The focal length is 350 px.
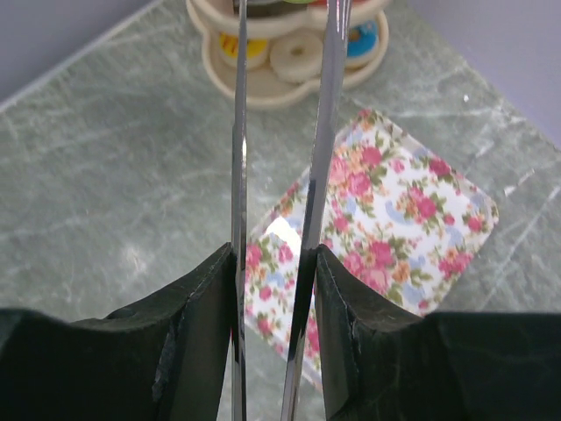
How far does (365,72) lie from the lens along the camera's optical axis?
444 millimetres

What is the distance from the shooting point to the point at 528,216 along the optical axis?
42.1cm

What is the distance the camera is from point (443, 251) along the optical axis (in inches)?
16.10

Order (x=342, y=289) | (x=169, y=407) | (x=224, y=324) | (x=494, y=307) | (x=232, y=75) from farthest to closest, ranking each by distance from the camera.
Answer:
(x=232, y=75)
(x=494, y=307)
(x=224, y=324)
(x=342, y=289)
(x=169, y=407)

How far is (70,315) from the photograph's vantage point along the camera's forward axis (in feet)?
1.308

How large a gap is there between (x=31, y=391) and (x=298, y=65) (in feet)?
1.444

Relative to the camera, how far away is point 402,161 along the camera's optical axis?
432mm

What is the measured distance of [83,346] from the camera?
0.044m

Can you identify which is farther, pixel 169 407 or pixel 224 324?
pixel 224 324

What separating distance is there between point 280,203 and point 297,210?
2.3 centimetres

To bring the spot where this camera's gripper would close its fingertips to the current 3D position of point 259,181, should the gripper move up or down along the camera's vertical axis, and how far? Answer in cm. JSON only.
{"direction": "up", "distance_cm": 5.3}

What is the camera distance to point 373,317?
2.85 inches

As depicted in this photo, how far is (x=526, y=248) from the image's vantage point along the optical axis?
0.413 meters

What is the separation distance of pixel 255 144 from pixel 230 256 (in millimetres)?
328

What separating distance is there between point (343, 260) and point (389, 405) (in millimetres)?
365

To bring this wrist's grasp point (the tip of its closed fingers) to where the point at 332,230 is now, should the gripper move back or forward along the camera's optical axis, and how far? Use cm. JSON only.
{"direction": "forward", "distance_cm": 26.5}

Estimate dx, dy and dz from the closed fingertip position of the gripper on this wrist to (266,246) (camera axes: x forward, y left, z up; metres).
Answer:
(0.262, 0.020, -0.026)

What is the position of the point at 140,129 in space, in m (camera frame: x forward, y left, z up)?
(0.444, 0.190, 0.103)

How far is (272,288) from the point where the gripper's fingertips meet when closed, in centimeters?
26.3

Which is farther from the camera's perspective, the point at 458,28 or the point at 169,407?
the point at 458,28

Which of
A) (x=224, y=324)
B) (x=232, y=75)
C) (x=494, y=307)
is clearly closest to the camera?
(x=224, y=324)

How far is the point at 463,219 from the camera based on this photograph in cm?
41.7

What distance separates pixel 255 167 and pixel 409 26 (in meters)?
0.294

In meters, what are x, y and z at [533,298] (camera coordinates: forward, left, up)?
(0.402, -0.290, -0.106)

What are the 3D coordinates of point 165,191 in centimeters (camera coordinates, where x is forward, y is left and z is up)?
(42.8, 15.2, 2.1)

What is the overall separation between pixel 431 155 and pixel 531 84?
15.1cm

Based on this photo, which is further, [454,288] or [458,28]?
[458,28]
